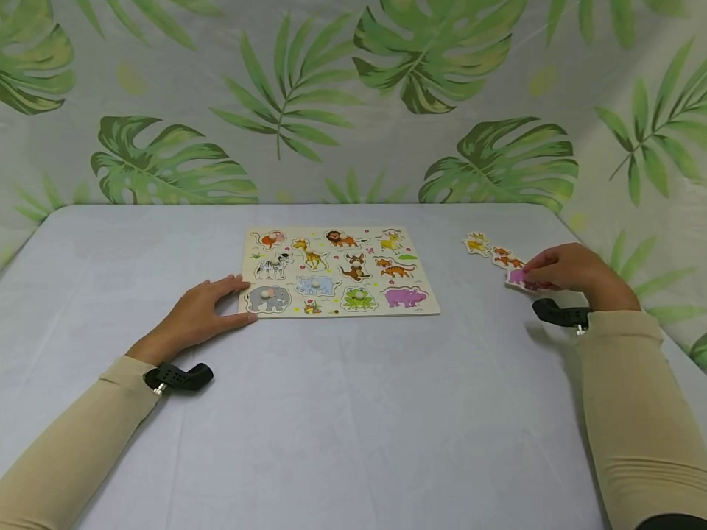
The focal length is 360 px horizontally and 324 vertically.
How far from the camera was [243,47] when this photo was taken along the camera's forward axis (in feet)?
1.570

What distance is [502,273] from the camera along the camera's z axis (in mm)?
626

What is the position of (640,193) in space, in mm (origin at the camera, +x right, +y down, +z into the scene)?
(435, -122, 621)

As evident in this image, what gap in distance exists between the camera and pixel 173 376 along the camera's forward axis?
1.243 feet

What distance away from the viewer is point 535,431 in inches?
17.01

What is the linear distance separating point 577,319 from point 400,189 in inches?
15.42

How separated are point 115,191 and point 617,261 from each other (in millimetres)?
901

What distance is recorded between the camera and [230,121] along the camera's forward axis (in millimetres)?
559

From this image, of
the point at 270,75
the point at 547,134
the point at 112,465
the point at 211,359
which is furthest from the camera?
the point at 547,134

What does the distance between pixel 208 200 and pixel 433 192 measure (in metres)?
0.454

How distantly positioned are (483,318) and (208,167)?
53.8 centimetres

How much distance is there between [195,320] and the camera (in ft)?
1.388

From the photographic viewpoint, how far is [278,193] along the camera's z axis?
2.282 ft

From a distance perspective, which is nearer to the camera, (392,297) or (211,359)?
(211,359)

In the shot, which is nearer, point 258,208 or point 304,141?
point 304,141

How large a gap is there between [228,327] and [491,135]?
0.560 metres

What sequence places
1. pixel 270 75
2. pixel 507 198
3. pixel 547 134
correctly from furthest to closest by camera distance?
pixel 507 198 → pixel 547 134 → pixel 270 75

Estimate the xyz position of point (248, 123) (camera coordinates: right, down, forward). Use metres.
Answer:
(-0.172, -0.259, 0.566)

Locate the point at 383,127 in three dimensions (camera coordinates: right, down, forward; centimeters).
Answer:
(4.8, -25.9, 61.9)

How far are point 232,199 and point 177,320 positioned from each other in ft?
1.177

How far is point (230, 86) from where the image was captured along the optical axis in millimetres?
517

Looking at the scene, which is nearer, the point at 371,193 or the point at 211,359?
the point at 211,359

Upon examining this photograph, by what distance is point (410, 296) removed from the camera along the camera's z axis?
563mm
